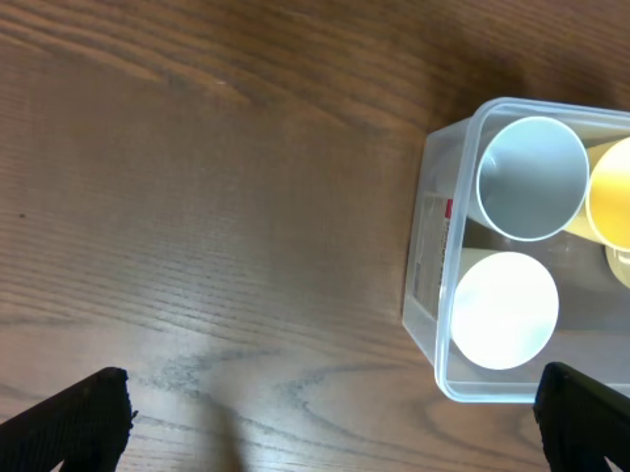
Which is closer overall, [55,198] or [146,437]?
[55,198]

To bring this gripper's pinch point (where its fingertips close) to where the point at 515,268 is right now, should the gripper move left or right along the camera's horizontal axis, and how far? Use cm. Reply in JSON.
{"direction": "right", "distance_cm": 12.5}

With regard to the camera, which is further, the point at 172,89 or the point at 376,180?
the point at 376,180

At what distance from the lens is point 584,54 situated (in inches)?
13.49

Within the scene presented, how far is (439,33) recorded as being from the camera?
0.32 meters

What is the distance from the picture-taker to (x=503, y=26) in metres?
0.33

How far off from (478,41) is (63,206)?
0.33 meters

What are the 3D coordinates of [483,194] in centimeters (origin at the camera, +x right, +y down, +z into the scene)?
(13.7, -3.3, 34.2)

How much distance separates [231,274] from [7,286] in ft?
0.52

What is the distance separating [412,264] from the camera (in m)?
0.33

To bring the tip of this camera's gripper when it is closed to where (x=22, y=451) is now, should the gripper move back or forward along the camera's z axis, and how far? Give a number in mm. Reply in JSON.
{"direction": "back", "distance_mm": 30}

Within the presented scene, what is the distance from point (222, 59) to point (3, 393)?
11.50 inches

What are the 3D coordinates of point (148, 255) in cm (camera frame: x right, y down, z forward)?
(-12.2, 1.4, 31.7)

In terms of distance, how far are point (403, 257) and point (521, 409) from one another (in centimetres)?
18.9

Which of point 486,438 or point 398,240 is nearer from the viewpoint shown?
point 398,240

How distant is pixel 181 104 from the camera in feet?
1.00

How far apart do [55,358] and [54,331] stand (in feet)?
0.07

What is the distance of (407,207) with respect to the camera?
0.34m

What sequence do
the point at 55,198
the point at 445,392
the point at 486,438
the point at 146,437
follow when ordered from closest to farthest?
the point at 445,392, the point at 55,198, the point at 146,437, the point at 486,438

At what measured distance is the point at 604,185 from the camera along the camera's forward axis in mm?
303

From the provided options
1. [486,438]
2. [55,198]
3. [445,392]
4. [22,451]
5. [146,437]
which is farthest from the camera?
[486,438]

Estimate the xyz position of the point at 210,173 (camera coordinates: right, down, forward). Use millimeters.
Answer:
(-76, -46, 315)

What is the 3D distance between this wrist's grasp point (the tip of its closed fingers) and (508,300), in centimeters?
21.3

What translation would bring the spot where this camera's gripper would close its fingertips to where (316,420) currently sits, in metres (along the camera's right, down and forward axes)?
(0.000, 0.121, 0.261)

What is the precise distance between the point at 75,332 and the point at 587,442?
332mm

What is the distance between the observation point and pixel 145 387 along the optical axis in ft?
1.08

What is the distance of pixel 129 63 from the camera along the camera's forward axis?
296 millimetres
